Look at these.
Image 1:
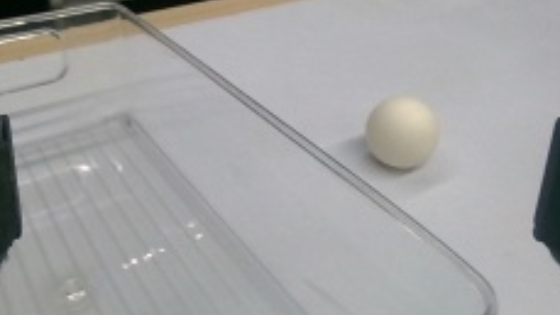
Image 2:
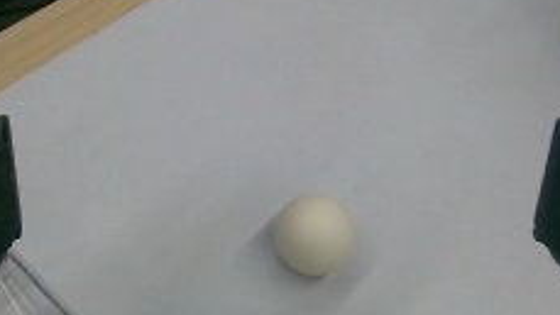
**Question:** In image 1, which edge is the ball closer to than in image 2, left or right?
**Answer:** right

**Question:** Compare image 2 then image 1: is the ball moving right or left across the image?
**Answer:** right

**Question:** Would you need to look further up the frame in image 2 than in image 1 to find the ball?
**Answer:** no

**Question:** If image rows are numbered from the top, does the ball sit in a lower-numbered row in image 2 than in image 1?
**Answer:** no

